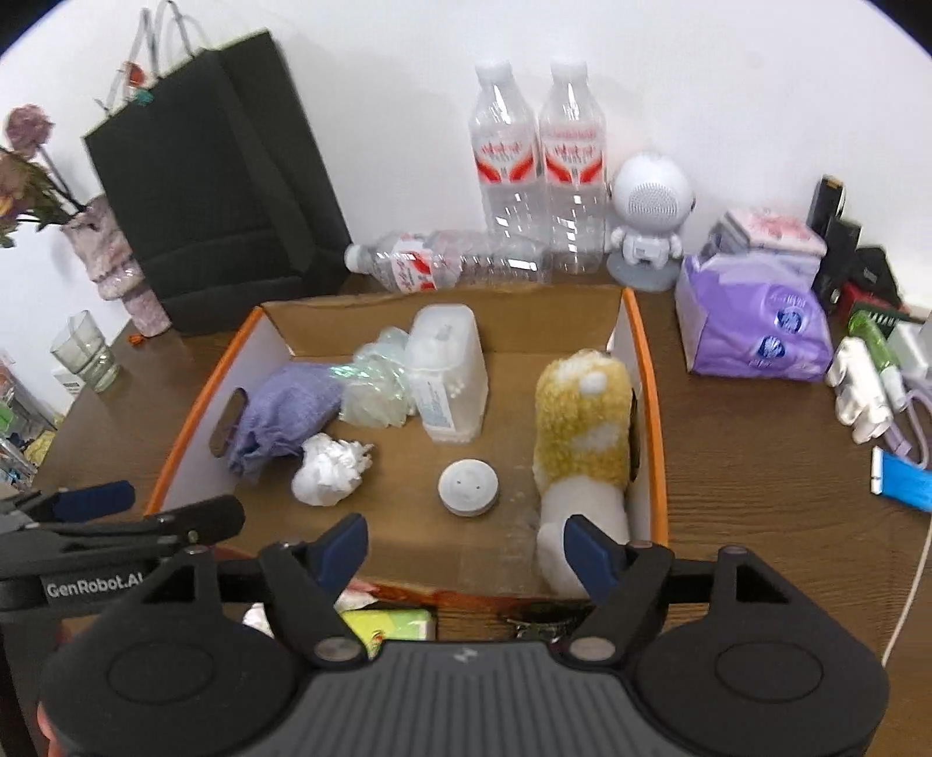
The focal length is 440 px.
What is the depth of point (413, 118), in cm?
36.2
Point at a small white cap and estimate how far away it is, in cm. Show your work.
Position in the image: (467, 487)
Endpoints: (438, 487), (497, 487)
Span in pixels = 497 - 438 = 59 px
True span: about 4.0 cm
Depth = focal length * true span / span in pixels = 440 * 4.0 / 59 = 29.8 cm
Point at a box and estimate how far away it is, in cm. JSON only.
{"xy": [431, 555], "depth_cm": 27.4}
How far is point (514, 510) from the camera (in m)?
0.284
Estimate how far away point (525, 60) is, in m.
0.296
